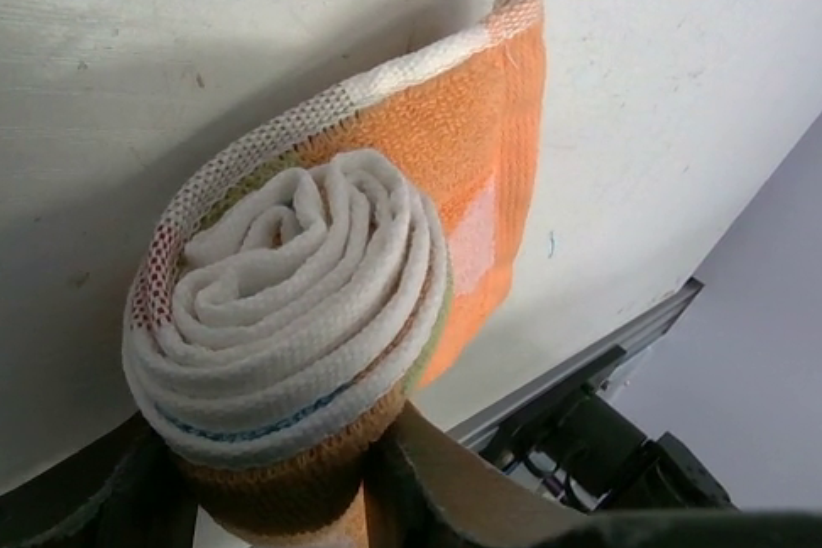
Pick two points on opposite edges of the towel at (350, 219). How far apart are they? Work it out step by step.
Physical size ≈ 9.0 cm
Opposite edges: (212, 514), (433, 44)
Apparent size = √((433 − 212)² + (514 − 44)²) = 519 px
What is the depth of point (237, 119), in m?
0.12
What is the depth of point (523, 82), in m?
0.14
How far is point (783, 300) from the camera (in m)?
0.66
